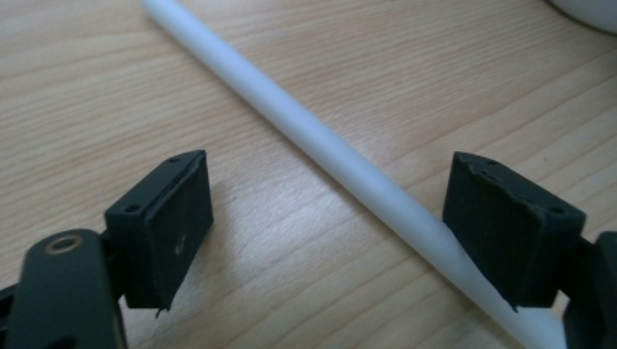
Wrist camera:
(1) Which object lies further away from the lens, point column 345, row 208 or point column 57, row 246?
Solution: point column 345, row 208
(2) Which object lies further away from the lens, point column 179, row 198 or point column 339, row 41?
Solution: point column 339, row 41
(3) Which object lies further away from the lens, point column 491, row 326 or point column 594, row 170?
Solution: point column 594, row 170
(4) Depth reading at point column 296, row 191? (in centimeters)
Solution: 10.9
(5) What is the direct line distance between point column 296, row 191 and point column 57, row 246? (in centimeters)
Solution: 6.6
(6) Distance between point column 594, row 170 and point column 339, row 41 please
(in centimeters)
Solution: 10.9
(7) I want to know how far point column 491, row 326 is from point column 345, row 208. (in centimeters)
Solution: 5.6
